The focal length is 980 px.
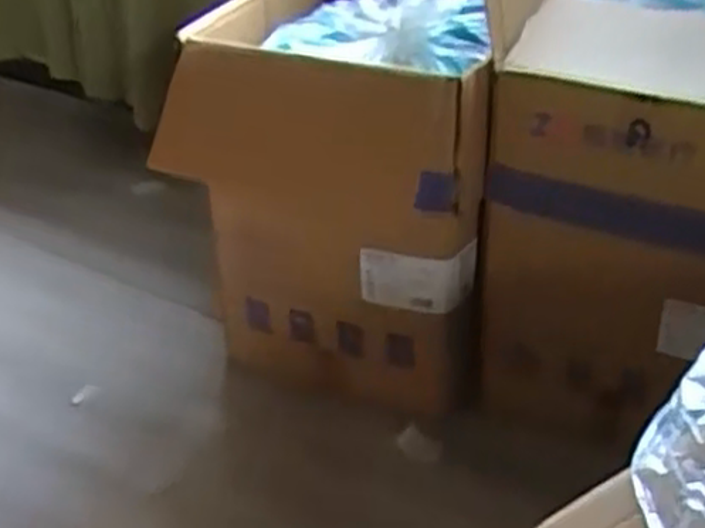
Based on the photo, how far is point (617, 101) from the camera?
1271 millimetres

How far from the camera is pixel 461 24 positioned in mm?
1556

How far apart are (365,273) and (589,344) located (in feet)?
1.156

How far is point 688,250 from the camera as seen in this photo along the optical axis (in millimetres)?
1334

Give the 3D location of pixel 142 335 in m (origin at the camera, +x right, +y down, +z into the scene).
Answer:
(-0.371, 0.127, 1.732)

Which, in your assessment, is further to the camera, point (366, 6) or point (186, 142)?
point (366, 6)

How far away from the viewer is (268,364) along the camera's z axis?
5.185 feet

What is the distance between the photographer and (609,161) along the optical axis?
1.320 meters

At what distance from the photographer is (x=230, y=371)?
5.202 feet

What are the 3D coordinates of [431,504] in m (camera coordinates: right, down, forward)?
(0.117, 0.356, 1.431)

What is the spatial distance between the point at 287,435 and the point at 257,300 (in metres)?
0.241

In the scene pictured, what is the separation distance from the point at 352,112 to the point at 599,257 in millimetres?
407

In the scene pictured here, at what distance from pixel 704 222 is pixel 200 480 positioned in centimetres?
80.1

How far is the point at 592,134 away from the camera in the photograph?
1.308 metres

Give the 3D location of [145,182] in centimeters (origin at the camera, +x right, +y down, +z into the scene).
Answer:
(-46.3, -18.2, 219.7)

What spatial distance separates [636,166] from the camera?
130.2 centimetres

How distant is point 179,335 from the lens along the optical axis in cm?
171.9

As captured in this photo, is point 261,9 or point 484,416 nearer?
point 484,416

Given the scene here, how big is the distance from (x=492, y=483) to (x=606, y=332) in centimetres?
28.0

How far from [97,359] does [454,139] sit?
2.448 ft

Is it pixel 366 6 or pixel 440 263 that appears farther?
pixel 366 6
